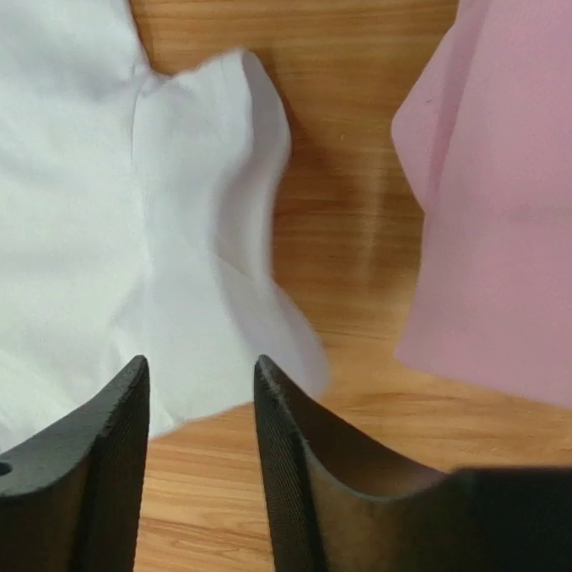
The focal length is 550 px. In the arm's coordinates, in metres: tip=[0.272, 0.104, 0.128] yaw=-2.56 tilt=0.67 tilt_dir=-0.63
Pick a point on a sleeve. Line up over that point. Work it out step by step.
Sleeve: pixel (218, 245)
Spot straight below the gripper: (268, 274)
Error right in the picture ≈ -0.021 m
Error up in the picture ≈ 0.014 m
Picture right, in the arm's axes = (cos(yaw), sin(yaw)) = (cos(-2.56), sin(-2.56)) = (-0.836, -0.549)
Picture up, in the arm's axes = (-sin(yaw), cos(yaw)) = (0.549, -0.836)
Move = error right × picture right + error up × picture up = -0.021 × (-0.836, -0.549) + 0.014 × (0.549, -0.836) = (0.025, 0.000) m
New position = tip + move = (0.272, 0.104) + (0.025, 0.000) = (0.297, 0.104) m
Length of the move = √(0.025² + 0.000²) = 0.025 m
Lined up already (within 0.02 m)? 0.025 ≥ 0.02, so no
